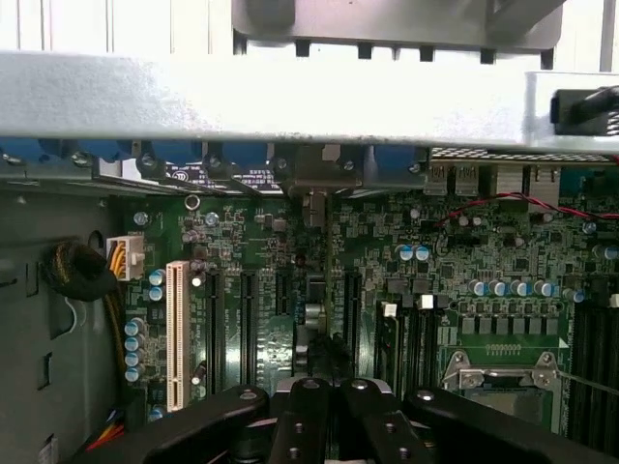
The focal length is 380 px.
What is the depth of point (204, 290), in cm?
22.5
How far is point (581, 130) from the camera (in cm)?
7.8
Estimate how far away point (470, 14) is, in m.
0.24
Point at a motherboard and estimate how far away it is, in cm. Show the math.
Pixel: (460, 302)
Endpoints: (126, 299), (575, 316)
Size in pixels = √((575 − 126)² + (316 − 299)²) = 449 px
True size ≈ 27.4 cm
Distance = focal length × true size ÷ size in pixels = 380 × 27.4 ÷ 449 = 23.2 cm
